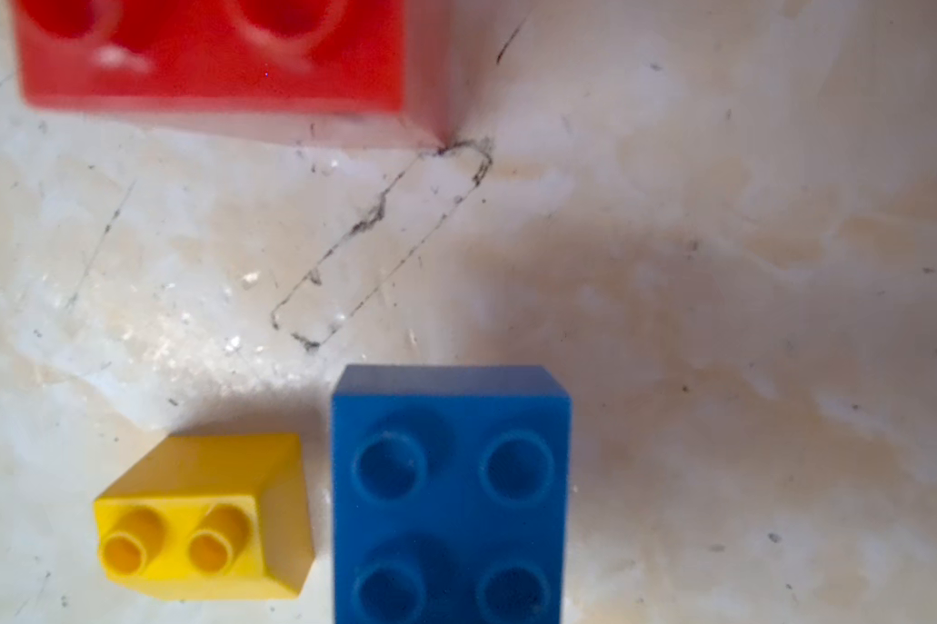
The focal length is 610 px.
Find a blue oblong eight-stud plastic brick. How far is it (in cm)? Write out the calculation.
Location: (448, 439)
Edges: (335, 611), (559, 611)
Size in pixels = 559 - 335 = 224 px
Real size ≈ 3.0 cm
Depth = focal length * real size / size in pixels = 610 * 3.0 / 224 = 8.2 cm
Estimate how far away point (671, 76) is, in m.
0.118
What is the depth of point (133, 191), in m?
0.129
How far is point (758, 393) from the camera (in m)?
0.130
